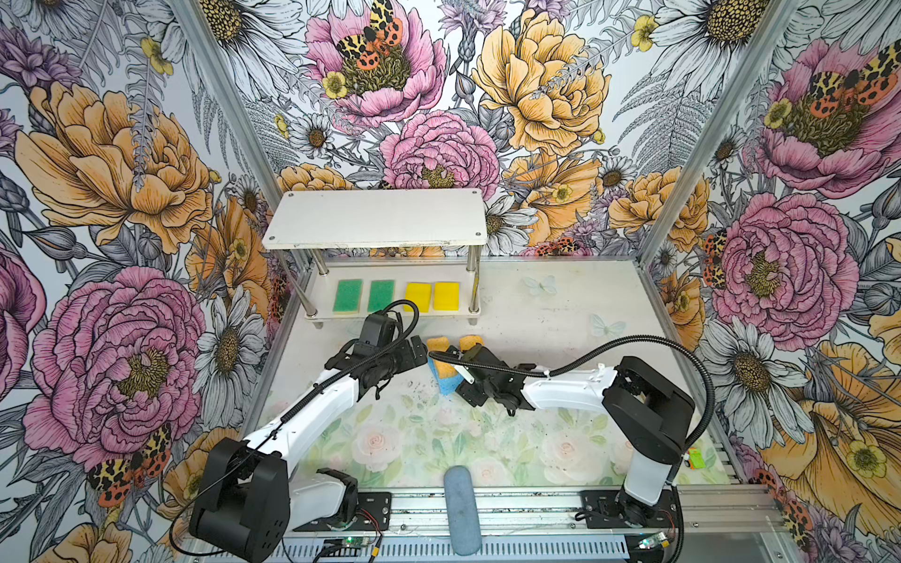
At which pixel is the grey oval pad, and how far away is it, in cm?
(462, 501), 73.6 cm
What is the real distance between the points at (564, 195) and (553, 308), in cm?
35.0
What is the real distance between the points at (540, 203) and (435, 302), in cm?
45.6
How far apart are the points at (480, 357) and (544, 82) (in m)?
0.68
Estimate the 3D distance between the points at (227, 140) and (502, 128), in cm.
69.1
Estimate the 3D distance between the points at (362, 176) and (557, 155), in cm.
56.4
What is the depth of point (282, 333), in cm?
110.6
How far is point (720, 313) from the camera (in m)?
0.93
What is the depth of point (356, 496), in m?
0.69
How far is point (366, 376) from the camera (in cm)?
61.6
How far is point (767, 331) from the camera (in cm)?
79.0
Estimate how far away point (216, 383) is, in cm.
82.6
